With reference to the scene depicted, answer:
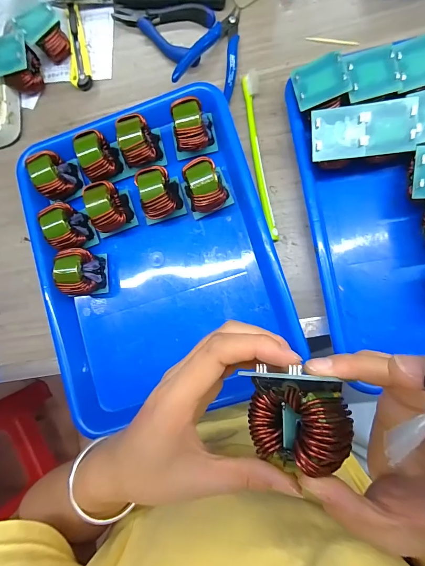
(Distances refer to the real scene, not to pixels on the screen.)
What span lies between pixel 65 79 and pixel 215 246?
11.57 inches

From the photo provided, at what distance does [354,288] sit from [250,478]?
0.218 meters

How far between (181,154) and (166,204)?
0.076 m

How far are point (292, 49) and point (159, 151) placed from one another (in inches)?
7.54

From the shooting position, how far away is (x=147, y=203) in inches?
11.84

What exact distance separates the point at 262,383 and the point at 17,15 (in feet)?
1.535

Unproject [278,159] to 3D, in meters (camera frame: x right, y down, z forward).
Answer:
(0.073, -0.137, 0.333)

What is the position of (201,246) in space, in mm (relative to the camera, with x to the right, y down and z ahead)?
(-13, -41, 335)

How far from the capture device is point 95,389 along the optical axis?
1.086ft

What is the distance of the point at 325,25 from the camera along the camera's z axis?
33.9 cm

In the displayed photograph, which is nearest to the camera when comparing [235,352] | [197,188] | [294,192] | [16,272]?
[235,352]

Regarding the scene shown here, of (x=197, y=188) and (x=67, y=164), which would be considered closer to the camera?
(x=197, y=188)

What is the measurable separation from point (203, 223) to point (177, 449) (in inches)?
9.31

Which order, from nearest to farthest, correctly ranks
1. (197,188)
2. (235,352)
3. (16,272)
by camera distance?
(235,352)
(197,188)
(16,272)

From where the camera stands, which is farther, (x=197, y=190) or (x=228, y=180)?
(x=228, y=180)

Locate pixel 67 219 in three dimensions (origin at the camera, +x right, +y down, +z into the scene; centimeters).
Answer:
(-14.9, -6.5, 31.2)

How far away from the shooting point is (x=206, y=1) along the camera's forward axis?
352 mm

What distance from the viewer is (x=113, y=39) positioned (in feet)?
1.244

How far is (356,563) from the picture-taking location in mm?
200

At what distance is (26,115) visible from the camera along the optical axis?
386 mm

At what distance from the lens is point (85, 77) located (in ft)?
1.201

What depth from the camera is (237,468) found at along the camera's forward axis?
0.152 m

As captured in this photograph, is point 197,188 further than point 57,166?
No
